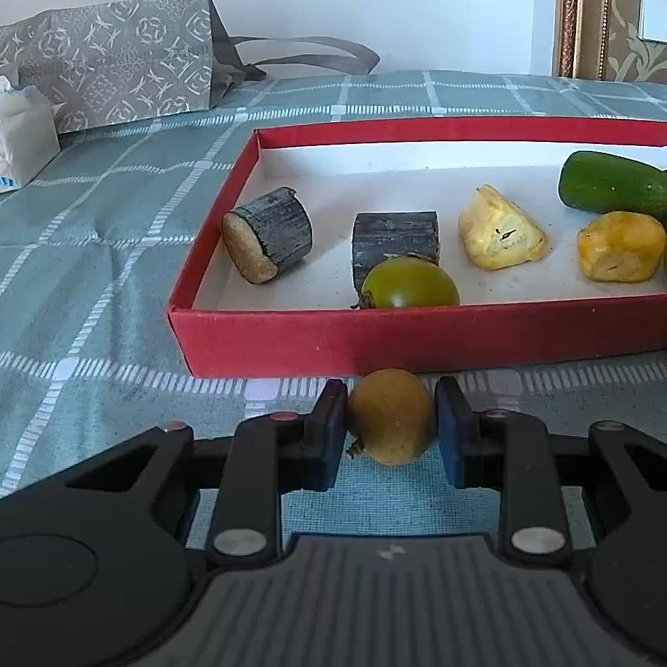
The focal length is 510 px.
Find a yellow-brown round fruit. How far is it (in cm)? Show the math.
Position in the image: (389, 411)
Opposite edges: (391, 369), (391, 464)
Span in the image = 464 - 369 = 95 px
Actual span: about 2.8 cm
Depth = focal length * actual span / span in the image = 510 * 2.8 / 95 = 15.0 cm
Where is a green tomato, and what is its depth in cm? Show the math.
Position in the image: (401, 282)
Opposite edges: (362, 283), (451, 280)
Span in the image = sqrt((451 - 362)^2 + (283 - 280)^2) = 89 px
Actual span: about 3.2 cm
Depth = focal length * actual span / span in the image = 510 * 3.2 / 89 = 18.3 cm
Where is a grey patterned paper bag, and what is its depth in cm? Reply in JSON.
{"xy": [129, 59], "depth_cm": 42.2}
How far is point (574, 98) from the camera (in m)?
0.498
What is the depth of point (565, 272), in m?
0.232
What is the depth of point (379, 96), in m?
0.483
